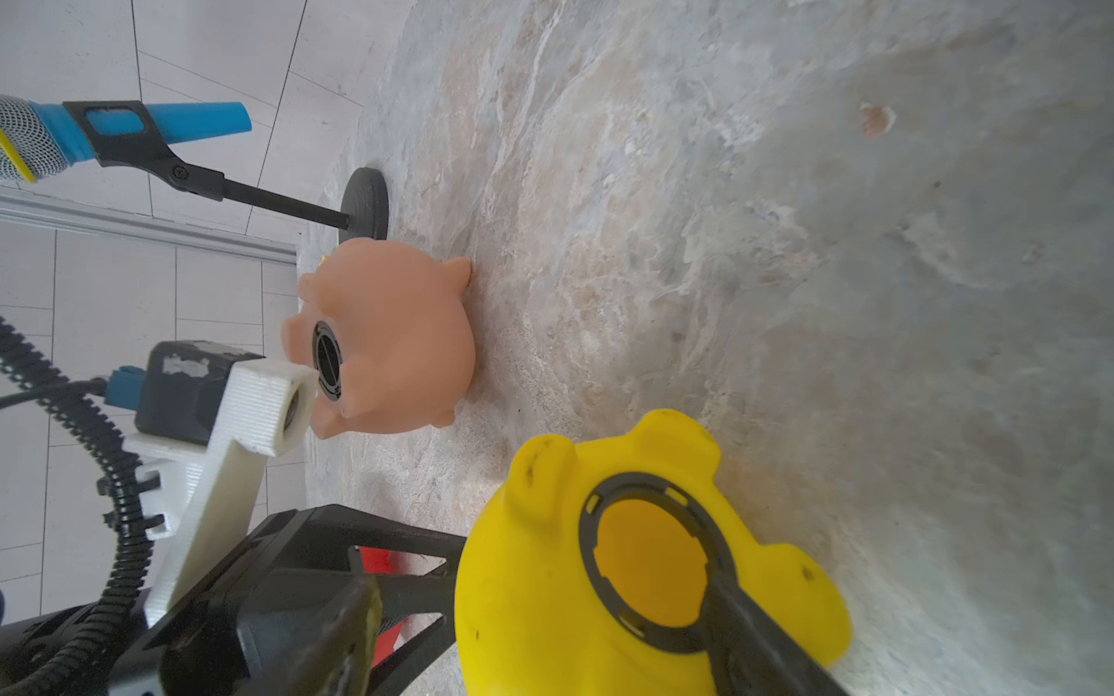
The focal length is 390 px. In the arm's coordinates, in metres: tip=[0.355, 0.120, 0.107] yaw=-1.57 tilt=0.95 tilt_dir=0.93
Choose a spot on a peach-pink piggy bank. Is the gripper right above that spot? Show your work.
Peach-pink piggy bank: pixel (380, 329)
Spot straight below the gripper: (716, 513)
Error right in the picture ~ -0.143 m
Error up in the picture ~ 0.075 m
Picture right, in the arm's axes = (cos(yaw), sin(yaw)) = (cos(-1.57), sin(-1.57)) = (0.001, -1.000)
Picture up, in the arm's axes = (-sin(yaw), cos(yaw)) = (1.000, 0.001)
Move = error right * picture right + error up * picture up = -0.143 * (0.001, -1.000) + 0.075 * (1.000, 0.001) = (0.075, 0.143) m
Target = tip + move = (0.355, 0.120) + (0.075, 0.143) = (0.430, 0.263) m
Distance to move = sqrt(0.075**2 + 0.143**2) = 0.161 m
Lined up (within 0.02 m)? 0.161 >= 0.02, so no
